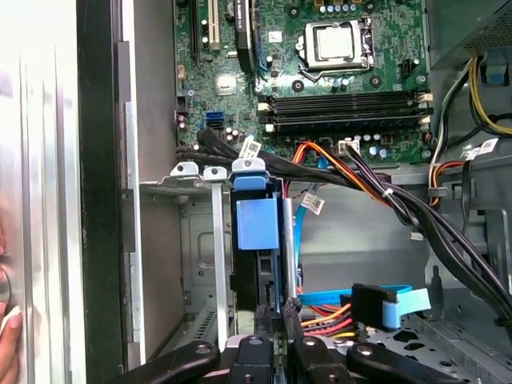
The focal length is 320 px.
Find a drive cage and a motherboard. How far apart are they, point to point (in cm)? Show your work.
Drive cage: pixel (193, 171), depth ≈ 16.6 cm
Motherboard: pixel (320, 72), depth ≈ 30.8 cm
Gap across the image ≈ 14.4 cm
Depth gap = 30.8 − 16.6 = 14.2 cm
Straight-line distance = √(gap across the image² + depth gap²) = √(14.4² + 14.2²) = 20.2 cm
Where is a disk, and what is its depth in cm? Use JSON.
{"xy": [258, 225], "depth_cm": 16.5}
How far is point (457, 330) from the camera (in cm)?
27.0
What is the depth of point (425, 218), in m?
0.23
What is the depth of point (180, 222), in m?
0.32
